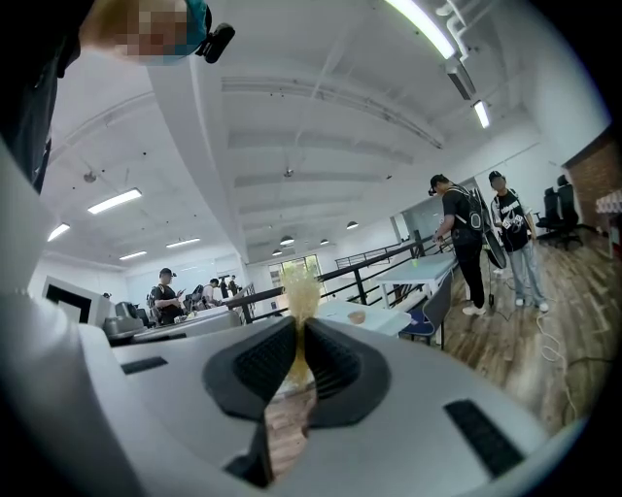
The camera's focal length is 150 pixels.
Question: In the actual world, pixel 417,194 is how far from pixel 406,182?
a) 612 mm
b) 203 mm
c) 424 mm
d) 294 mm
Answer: a)

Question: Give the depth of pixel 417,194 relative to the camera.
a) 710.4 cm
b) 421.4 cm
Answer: b)

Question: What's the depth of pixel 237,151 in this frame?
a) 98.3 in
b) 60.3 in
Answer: a)

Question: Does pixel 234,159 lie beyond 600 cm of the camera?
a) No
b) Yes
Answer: a)

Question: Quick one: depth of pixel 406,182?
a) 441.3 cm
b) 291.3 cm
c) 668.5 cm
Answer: a)

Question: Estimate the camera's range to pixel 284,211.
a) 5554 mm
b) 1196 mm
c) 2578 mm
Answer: a)

